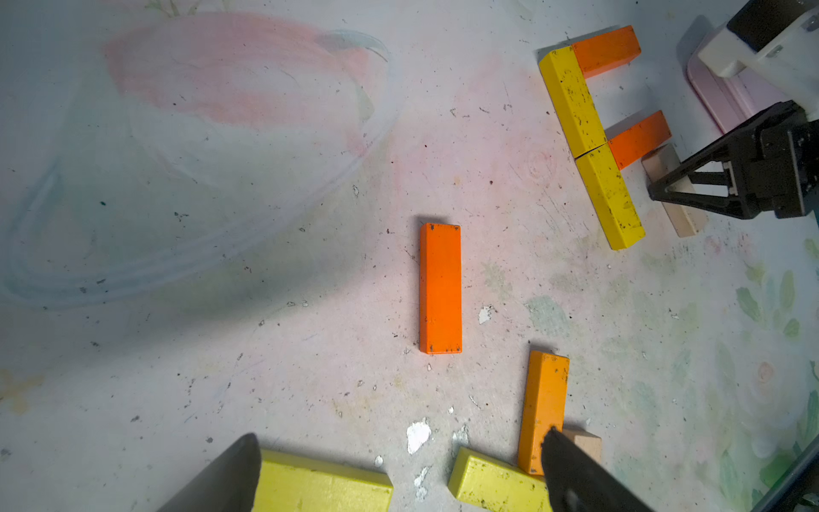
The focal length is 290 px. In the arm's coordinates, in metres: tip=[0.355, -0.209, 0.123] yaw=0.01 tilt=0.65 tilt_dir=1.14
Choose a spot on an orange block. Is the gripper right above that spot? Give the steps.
Orange block: at (442, 335)
Spot straight below the gripper: (353, 366)
Gap right in the image ~ 0.060 m
Gap up in the image ~ 0.019 m
Image right, in the arm's axes = (cos(yaw), sin(yaw)) = (cos(0.01), sin(0.01)) = (1.000, 0.010)
Image up, in the arm's axes = (-sin(yaw), cos(yaw)) = (-0.010, 1.000)
Move = gap right * image right + gap up * image up = 0.060 * (1.000, 0.010) + 0.019 * (-0.010, 1.000) = (0.060, 0.020) m
Goal = tip + move = (0.355, -0.209) + (0.060, 0.020) = (0.415, -0.189) m
Distance to move = sqrt(0.060**2 + 0.020**2) = 0.063 m
Lined up (within 0.02 m)? 0.063 >= 0.02, so no
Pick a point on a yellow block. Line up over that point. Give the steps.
Yellow block: at (303, 484)
Spot straight below the gripper: (353, 366)
Gap right in the image ~ -0.031 m
Gap up in the image ~ -0.061 m
Image right, in the arm's axes = (cos(yaw), sin(yaw)) = (cos(0.01), sin(0.01)) = (1.000, 0.010)
Image up, in the arm's axes = (-sin(yaw), cos(yaw)) = (-0.010, 1.000)
Move = gap right * image right + gap up * image up = -0.031 * (1.000, 0.010) + (-0.061) * (-0.010, 1.000) = (-0.030, -0.061) m
Goal = tip + move = (0.355, -0.209) + (-0.030, -0.061) = (0.325, -0.270) m
Distance to move = sqrt((-0.030)**2 + (-0.061)**2) = 0.068 m
Lined up already (within 0.02 m)? 0.068 >= 0.02, so no
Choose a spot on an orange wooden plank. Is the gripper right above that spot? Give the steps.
Orange wooden plank: at (607, 50)
Spot straight below the gripper: (353, 366)
Gap right in the image ~ 0.231 m
Gap up in the image ~ 0.262 m
Image right, in the arm's axes = (cos(yaw), sin(yaw)) = (cos(0.01), sin(0.01)) = (1.000, 0.010)
Image up, in the arm's axes = (-sin(yaw), cos(yaw)) = (-0.010, 1.000)
Move = gap right * image right + gap up * image up = 0.231 * (1.000, 0.010) + 0.262 * (-0.010, 1.000) = (0.228, 0.264) m
Goal = tip + move = (0.355, -0.209) + (0.228, 0.264) = (0.583, 0.055) m
Distance to move = sqrt(0.228**2 + 0.264**2) = 0.349 m
Lined up (within 0.02 m)? 0.349 >= 0.02, so no
